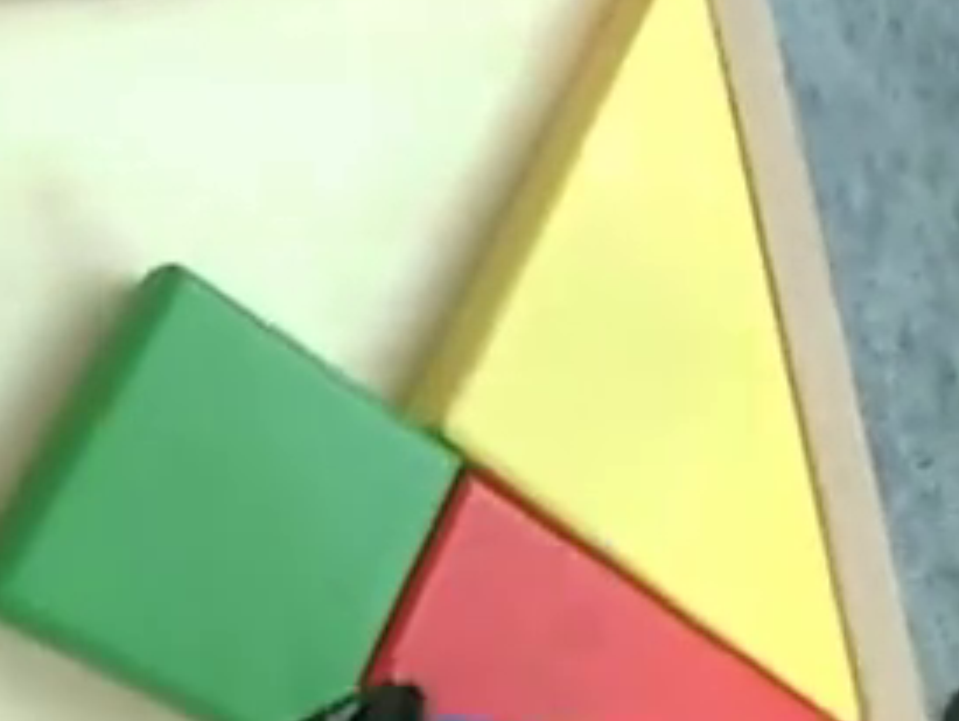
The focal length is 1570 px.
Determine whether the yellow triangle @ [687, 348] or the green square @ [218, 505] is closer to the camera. green square
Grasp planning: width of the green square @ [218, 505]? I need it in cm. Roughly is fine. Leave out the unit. 4
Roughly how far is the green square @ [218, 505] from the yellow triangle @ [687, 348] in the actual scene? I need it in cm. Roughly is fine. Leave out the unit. 6
